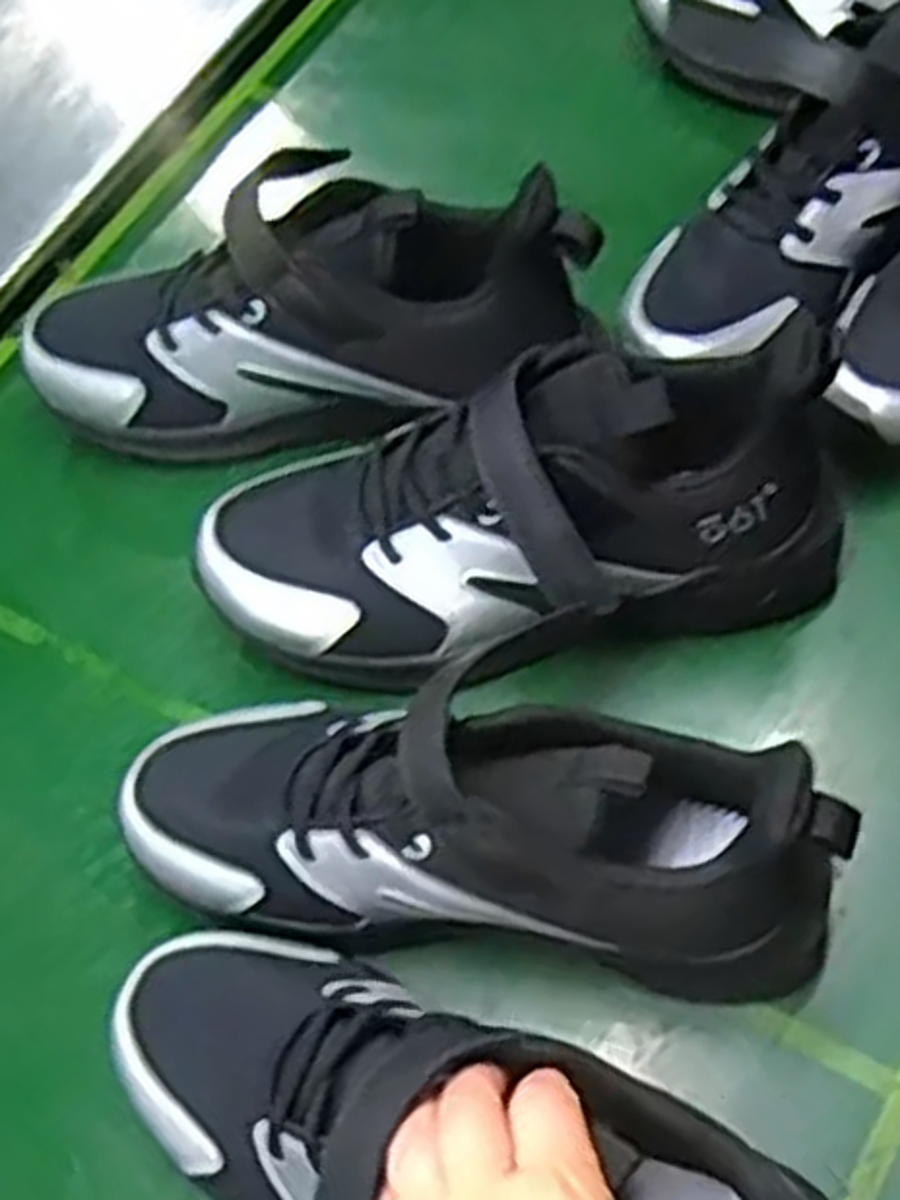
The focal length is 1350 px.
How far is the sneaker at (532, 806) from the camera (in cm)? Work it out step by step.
Edges: (127, 768), (835, 875)
Real size across the view ≈ 25.7 cm
Size in pixels = √((835 - 127)² + (875 - 768)²) = 716 px
Depth = focal length × real size / size in pixels = 1350 × 25.7 / 716 = 48.5 cm
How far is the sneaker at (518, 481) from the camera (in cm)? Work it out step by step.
Edges: (195, 574), (825, 453)
Real size across the view ≈ 24.8 cm
Size in pixels = √((825 - 195)² + (574 - 453)²) = 642 px
Depth = focal length × real size / size in pixels = 1350 × 24.8 / 642 = 52.1 cm
